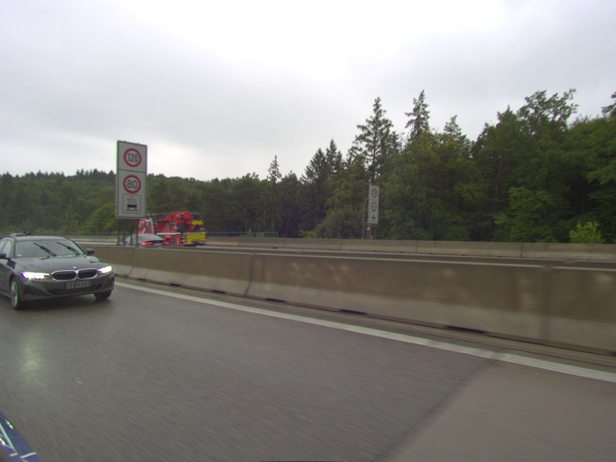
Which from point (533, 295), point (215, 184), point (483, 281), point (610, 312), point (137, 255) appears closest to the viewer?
point (610, 312)

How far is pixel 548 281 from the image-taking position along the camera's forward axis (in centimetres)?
525

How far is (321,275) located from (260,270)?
1781 mm

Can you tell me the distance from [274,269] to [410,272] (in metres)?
3.21

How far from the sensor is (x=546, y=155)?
43.7 meters

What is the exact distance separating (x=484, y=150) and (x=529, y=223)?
446 inches

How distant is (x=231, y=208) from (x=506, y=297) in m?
67.7

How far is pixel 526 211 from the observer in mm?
48324

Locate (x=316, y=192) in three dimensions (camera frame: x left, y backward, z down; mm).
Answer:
(-1616, -78332, -7627)

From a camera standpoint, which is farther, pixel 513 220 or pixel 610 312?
pixel 513 220

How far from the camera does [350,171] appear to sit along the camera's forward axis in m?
71.0

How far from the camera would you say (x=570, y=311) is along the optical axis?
503 centimetres

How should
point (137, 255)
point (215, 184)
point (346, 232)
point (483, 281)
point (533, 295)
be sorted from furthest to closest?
point (215, 184) → point (346, 232) → point (137, 255) → point (483, 281) → point (533, 295)

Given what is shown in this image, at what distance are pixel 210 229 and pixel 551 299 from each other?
2897cm

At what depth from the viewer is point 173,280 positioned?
11.1 m

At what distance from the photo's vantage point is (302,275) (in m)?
8.04

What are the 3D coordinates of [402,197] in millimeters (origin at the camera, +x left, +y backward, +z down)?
(-12618, -51330, -4297)

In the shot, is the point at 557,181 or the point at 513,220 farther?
the point at 513,220

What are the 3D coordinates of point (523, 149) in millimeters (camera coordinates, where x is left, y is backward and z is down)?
(-27122, -48871, -10021)

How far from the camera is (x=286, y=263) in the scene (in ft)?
27.6

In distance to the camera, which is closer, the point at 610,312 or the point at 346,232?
the point at 610,312

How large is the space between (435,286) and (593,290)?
2017 millimetres

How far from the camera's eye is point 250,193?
69.4m
